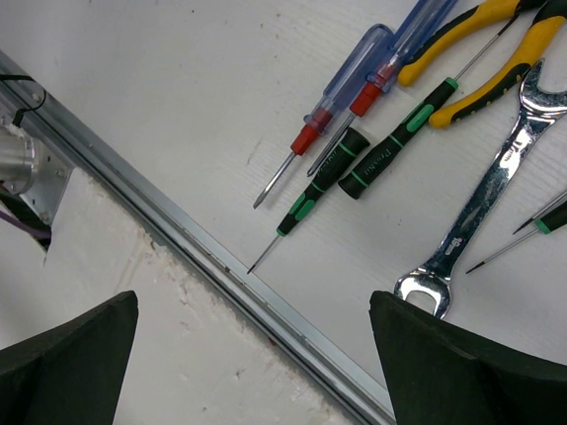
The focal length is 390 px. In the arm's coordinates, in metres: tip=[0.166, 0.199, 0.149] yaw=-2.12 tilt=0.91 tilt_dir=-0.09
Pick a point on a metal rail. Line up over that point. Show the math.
Metal rail: pixel (232, 267)
Where the gripper would land: (361, 258)
Gap right in the image ≈ -0.116 m
Gap up in the image ≈ -0.012 m
Image right, in the arm's axes = (cos(yaw), sin(yaw)) = (cos(-2.12), sin(-2.12)) = (-0.522, -0.853)
Image up, in the arm's axes = (-sin(yaw), cos(yaw)) = (0.853, -0.522)
Move = gap right · image right + gap up · image up = -0.116 · (-0.522, -0.853) + (-0.012) · (0.853, -0.522) = (0.050, 0.105) m
New position = tip + move = (0.166, 0.199) + (0.050, 0.105) = (0.216, 0.304) m
Distance to move = √(0.050² + 0.105²) = 0.116 m
Lined up already (within 0.02 m)? 0.116 ≥ 0.02, so no
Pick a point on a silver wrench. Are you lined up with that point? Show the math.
Silver wrench: pixel (484, 198)
Where the gripper would land: (361, 258)
Gap right in the image ≈ 0.079 m
Gap up in the image ≈ 0.043 m
Image right, in the arm's axes = (cos(yaw), sin(yaw)) = (cos(-2.12), sin(-2.12)) = (-0.522, -0.853)
Image up, in the arm's axes = (-sin(yaw), cos(yaw)) = (0.853, -0.522)
Move = gap right · image right + gap up · image up = 0.079 · (-0.522, -0.853) + 0.043 · (0.853, -0.522) = (-0.005, -0.090) m
New position = tip + move = (0.166, 0.199) + (-0.005, -0.090) = (0.161, 0.109) m
Distance to move = √((-0.005)² + (-0.090)²) = 0.090 m
Lined up (within 0.02 m)? 0.090 ≥ 0.02, so no
